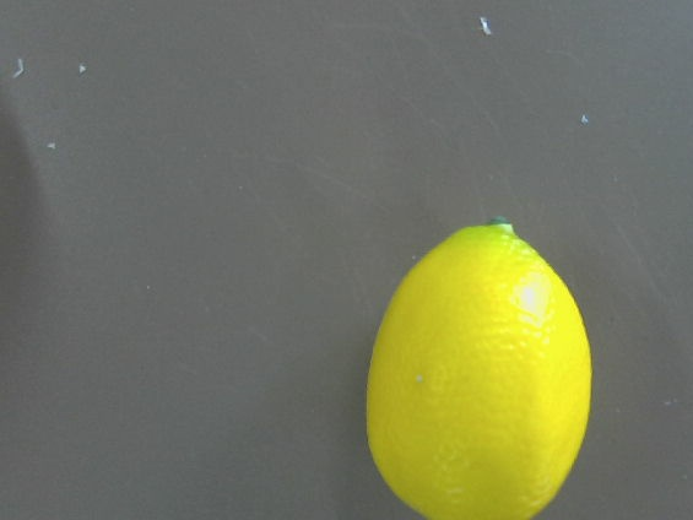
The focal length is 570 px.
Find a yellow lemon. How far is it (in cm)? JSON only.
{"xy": [481, 373], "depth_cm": 14.7}
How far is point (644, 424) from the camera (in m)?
0.21
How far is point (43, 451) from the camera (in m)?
0.22
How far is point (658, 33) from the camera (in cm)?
21.2
